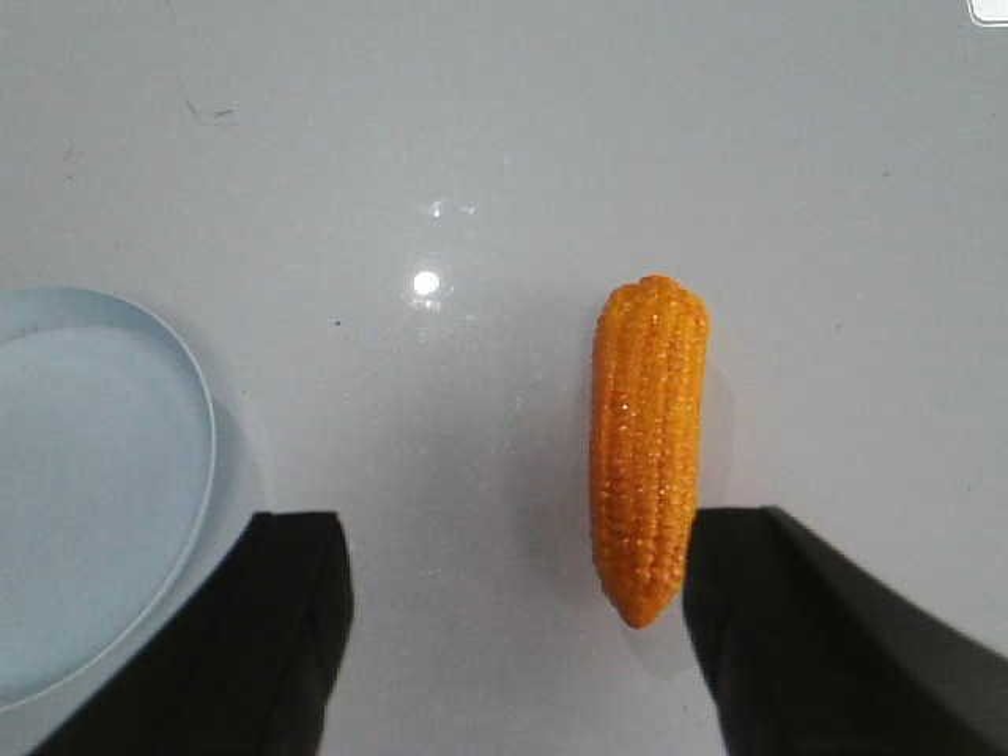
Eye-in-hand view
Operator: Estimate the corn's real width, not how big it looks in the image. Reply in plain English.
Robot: The corn is roughly 0.040 m across.
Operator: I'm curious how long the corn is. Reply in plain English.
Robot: Based on the photo, the length of the corn is estimated at 0.137 m.
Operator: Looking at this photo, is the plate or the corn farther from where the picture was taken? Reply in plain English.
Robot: Between the plate and the corn, the greater distance from the camera belongs to the plate.
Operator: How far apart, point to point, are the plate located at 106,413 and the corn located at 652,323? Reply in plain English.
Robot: The distance of the plate located at 106,413 from the corn located at 652,323 is about 0.260 m.
